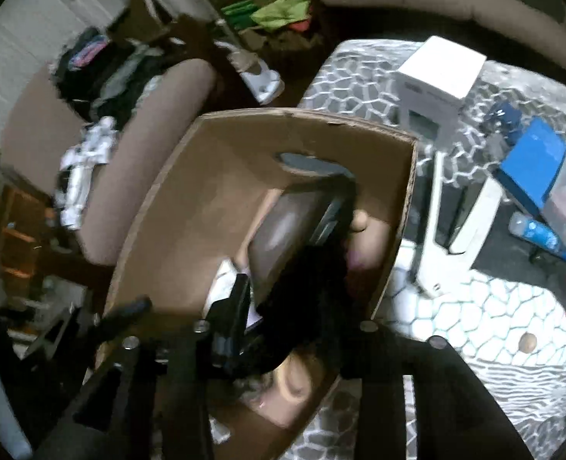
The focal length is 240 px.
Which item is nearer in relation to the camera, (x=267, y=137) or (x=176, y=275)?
(x=267, y=137)

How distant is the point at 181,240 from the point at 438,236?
268 millimetres

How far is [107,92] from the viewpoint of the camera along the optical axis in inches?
20.22

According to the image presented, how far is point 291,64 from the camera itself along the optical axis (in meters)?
1.08

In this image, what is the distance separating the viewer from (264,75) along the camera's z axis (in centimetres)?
96.9

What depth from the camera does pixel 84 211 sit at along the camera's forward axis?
0.56 metres

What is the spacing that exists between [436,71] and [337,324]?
24.9 centimetres

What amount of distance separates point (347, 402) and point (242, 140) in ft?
0.96

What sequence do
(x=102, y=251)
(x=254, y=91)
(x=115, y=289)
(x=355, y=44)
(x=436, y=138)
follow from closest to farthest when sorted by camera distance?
(x=115, y=289), (x=436, y=138), (x=355, y=44), (x=102, y=251), (x=254, y=91)

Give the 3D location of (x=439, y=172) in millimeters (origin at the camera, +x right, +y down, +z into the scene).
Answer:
(160, -57, 199)

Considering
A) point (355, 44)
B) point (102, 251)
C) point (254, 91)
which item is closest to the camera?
point (355, 44)

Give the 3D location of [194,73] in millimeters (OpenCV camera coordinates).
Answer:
(-280, -490, 592)

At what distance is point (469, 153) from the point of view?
0.22m

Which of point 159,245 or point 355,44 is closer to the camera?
point 159,245

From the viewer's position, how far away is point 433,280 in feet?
0.58

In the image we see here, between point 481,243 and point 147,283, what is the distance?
13.05 inches

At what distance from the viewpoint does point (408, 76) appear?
173 millimetres

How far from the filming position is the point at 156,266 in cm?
21.3

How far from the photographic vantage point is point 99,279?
1.885ft

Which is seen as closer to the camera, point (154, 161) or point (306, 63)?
point (154, 161)

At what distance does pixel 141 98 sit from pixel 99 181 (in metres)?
0.31

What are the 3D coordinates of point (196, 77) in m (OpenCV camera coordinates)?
(-0.272, -0.478, 0.600)

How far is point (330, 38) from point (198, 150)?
1116 mm
